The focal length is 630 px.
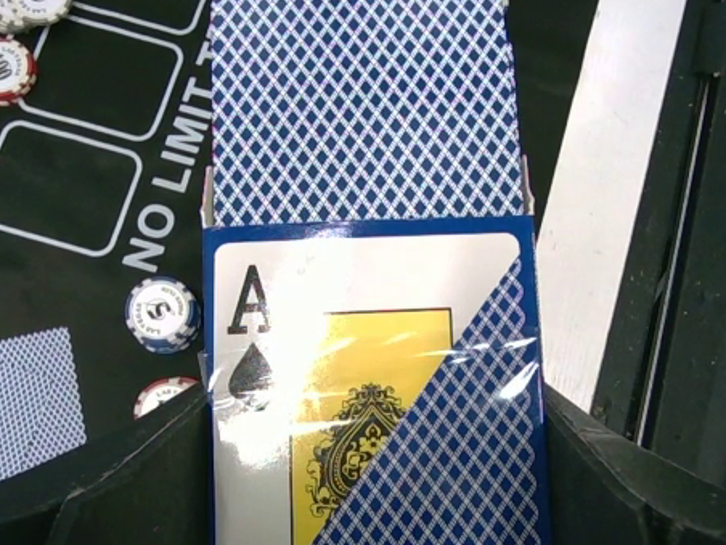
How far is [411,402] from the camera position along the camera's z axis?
0.12 m

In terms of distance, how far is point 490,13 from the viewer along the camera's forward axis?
14.0 cm

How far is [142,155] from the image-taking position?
41.8cm

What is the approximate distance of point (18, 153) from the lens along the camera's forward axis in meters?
0.42

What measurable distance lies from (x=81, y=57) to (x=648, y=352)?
41.3 centimetres

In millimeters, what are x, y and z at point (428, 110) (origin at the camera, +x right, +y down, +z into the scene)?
(14, -34, 134)

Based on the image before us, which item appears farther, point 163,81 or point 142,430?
point 163,81

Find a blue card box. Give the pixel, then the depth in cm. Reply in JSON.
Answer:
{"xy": [376, 475], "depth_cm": 11.3}

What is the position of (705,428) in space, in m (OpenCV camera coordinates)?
(0.210, 0.095, 0.367)

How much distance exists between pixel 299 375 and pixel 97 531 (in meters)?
0.05

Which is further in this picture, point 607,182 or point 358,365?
point 607,182

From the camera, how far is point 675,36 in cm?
42.7

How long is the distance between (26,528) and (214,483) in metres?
0.06

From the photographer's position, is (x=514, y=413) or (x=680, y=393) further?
(x=680, y=393)

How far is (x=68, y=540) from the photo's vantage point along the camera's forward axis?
74mm

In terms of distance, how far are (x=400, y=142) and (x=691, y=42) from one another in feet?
1.27

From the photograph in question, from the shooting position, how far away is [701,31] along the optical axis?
0.43m

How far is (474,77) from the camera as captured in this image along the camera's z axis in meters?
0.14
